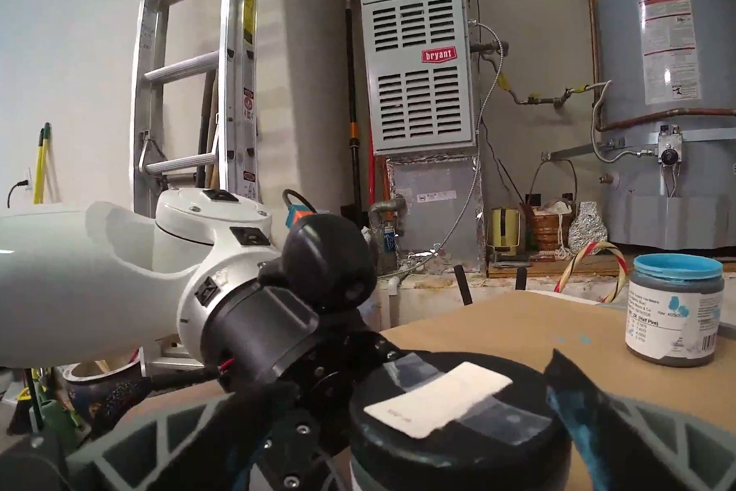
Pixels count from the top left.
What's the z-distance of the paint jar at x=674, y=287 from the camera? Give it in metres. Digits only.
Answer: 0.281
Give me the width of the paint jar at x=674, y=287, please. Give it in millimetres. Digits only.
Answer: 70
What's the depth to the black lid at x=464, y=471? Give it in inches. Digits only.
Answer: 3.6
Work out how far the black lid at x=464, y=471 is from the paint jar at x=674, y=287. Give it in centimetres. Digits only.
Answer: 26.4
